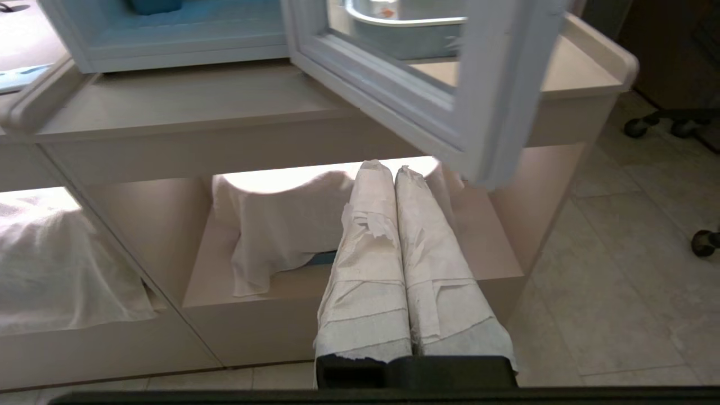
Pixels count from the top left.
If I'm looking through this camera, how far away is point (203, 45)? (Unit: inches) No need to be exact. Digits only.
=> 22
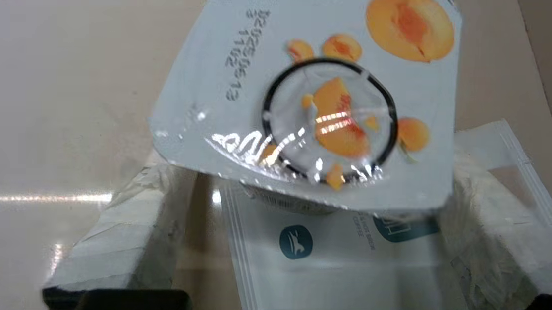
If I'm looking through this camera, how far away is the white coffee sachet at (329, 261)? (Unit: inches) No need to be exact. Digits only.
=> 15
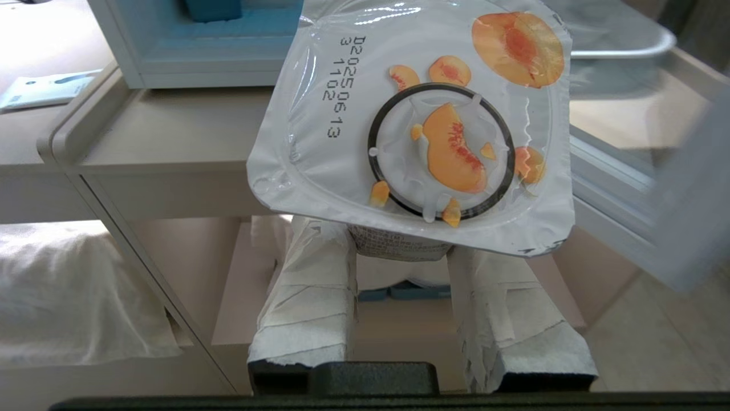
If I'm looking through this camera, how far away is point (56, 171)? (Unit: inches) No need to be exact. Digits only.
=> 16
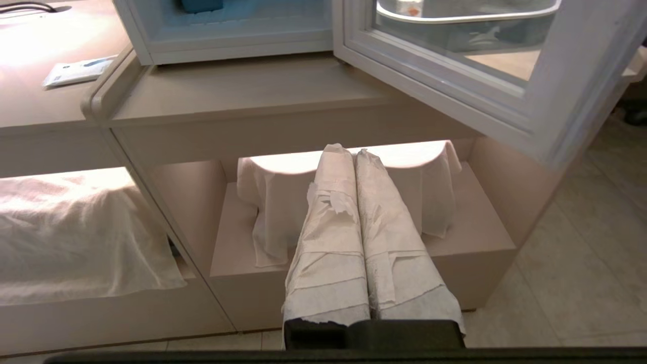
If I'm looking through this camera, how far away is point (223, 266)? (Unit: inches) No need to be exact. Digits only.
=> 34
